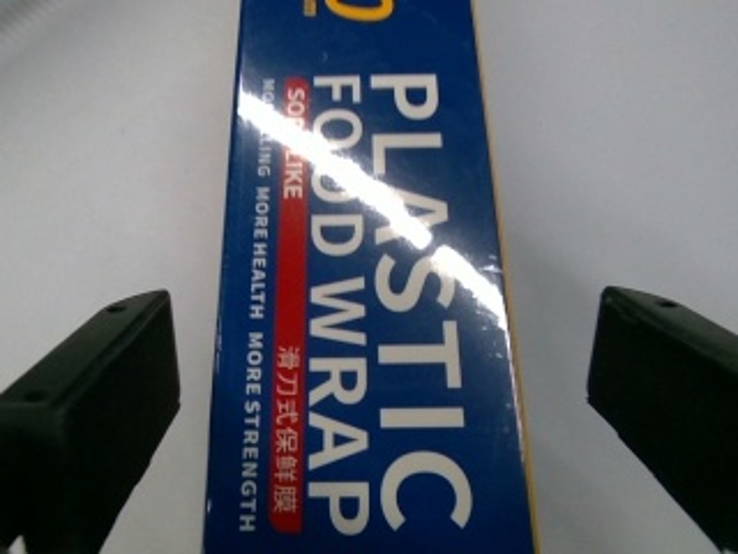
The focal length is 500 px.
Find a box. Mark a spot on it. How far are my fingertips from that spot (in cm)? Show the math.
Where the fingertips would meet: at (380, 305), depth ~ 11.2 cm
Box: at (370, 455), depth ~ 8.1 cm
Ahead = object depth - fingertip depth = 8.1 - 11.2 = -3.1 cm
Right of the fingertips ~ -0.4 cm
Down from the fingertips ~ 2.2 cm
Straight-line distance = sqrt(ahead**2 + right**2 + down**2) = sqrt((-3.1)**2 + (-0.4)**2 + 2.2**2) = 3.8 cm
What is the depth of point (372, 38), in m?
0.11
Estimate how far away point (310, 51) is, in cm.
10.8
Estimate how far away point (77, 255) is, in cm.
15.2
